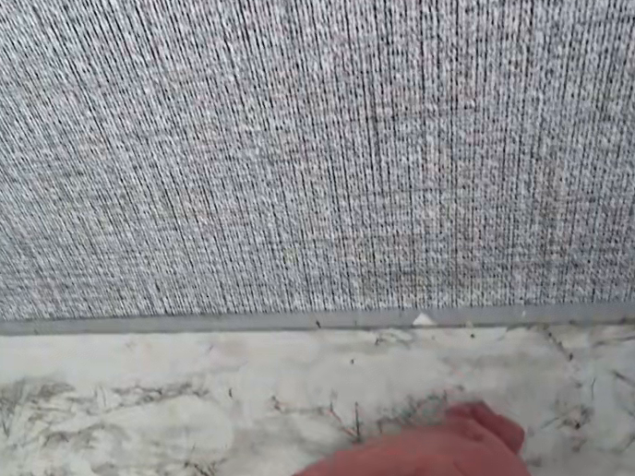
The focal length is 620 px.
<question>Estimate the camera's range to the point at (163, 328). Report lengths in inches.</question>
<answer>24.1 in.</answer>
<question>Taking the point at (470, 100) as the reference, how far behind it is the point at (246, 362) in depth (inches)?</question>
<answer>4.5 in.</answer>
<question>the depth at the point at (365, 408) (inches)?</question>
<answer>20.4 in.</answer>
